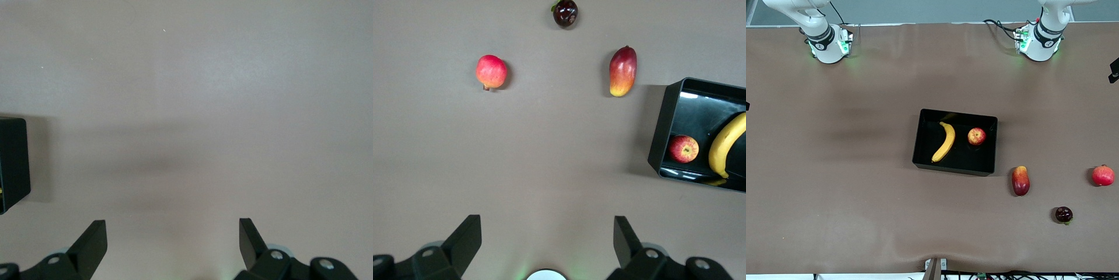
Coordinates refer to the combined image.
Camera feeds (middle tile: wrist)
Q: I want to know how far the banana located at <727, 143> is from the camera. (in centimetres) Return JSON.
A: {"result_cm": 59.4}
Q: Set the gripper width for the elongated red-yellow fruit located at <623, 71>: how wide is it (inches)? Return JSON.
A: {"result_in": 2.5}
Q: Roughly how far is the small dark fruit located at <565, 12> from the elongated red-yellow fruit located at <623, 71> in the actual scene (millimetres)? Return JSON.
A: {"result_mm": 197}
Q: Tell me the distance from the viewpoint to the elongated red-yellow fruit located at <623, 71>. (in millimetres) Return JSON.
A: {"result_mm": 547}
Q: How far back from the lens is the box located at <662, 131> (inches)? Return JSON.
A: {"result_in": 22.8}
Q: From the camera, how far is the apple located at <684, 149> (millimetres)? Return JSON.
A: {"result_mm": 570}
